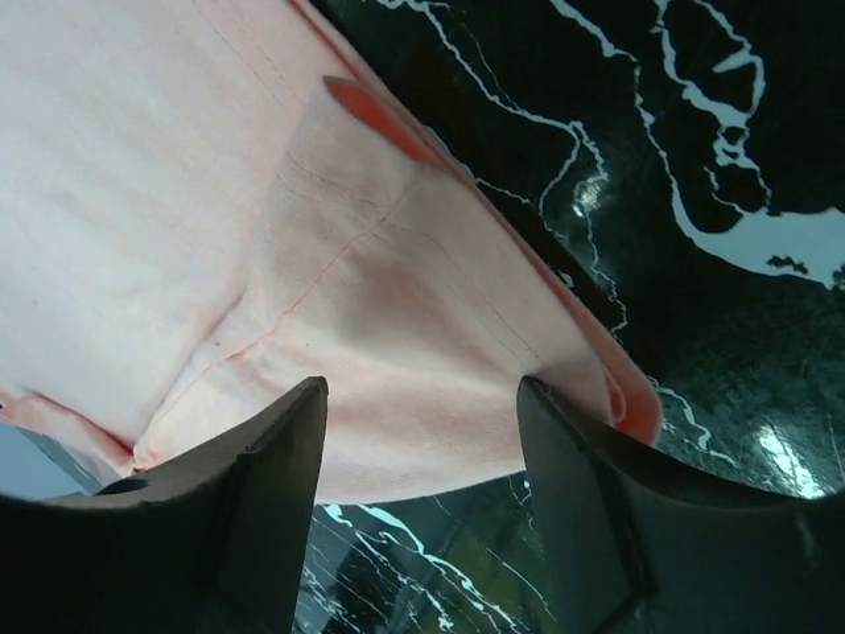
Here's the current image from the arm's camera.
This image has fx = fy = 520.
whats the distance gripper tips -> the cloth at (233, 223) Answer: 85 millimetres
